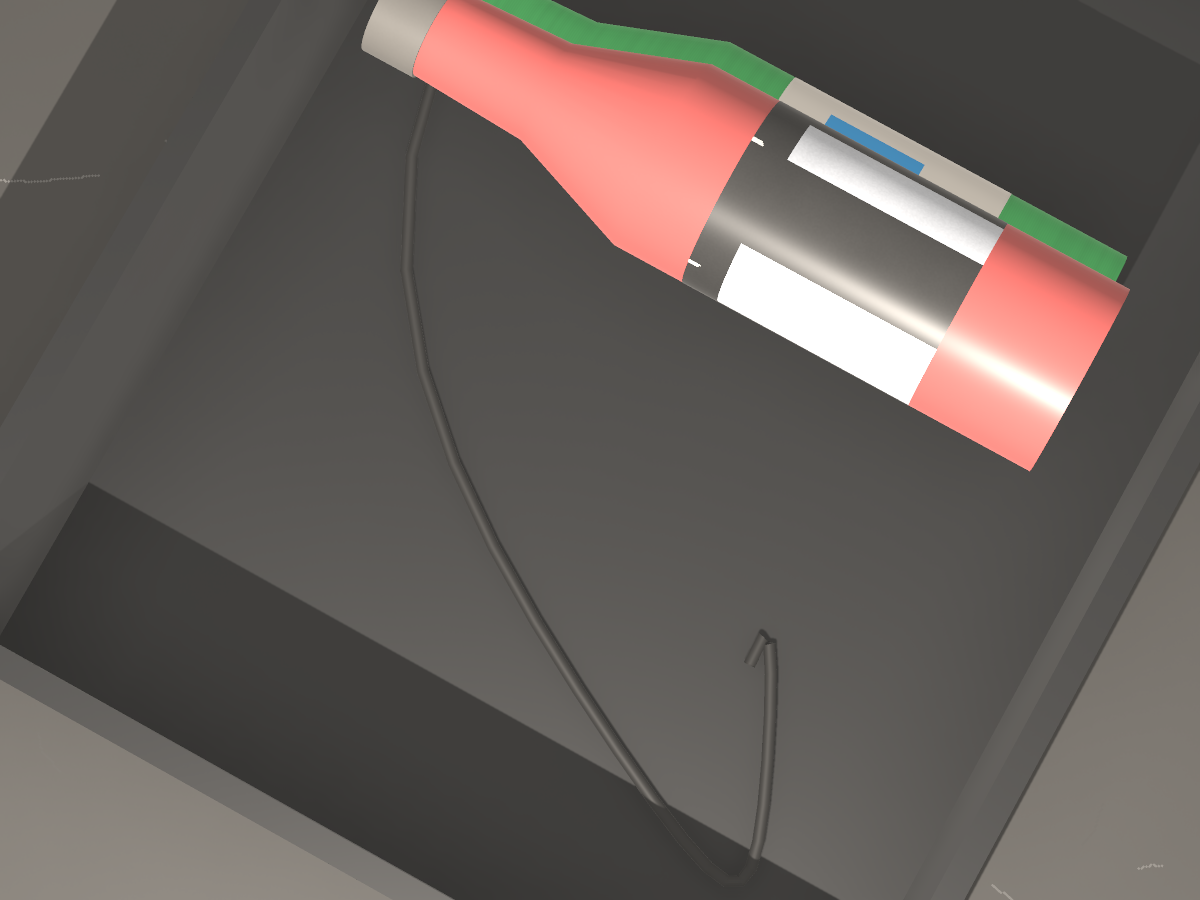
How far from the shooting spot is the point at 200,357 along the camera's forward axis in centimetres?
119.6

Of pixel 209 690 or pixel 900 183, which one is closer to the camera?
pixel 900 183

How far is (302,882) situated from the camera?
1.177m

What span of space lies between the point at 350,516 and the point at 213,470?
4.5 centimetres

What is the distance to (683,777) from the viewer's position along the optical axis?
3.864 ft

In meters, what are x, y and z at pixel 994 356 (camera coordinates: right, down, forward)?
(0.111, -0.026, 1.079)

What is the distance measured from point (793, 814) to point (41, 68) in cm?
33.5

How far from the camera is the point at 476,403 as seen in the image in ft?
3.917

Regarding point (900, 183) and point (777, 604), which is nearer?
point (900, 183)

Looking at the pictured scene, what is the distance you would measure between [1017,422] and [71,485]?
293 mm

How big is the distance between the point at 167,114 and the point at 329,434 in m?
0.116

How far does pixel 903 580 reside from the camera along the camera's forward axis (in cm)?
118.6

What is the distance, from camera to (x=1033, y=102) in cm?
120.7

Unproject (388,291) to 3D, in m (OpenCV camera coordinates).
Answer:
(-0.066, -0.050, 1.199)

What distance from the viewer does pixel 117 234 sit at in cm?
108.3

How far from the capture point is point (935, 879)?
1.081 m
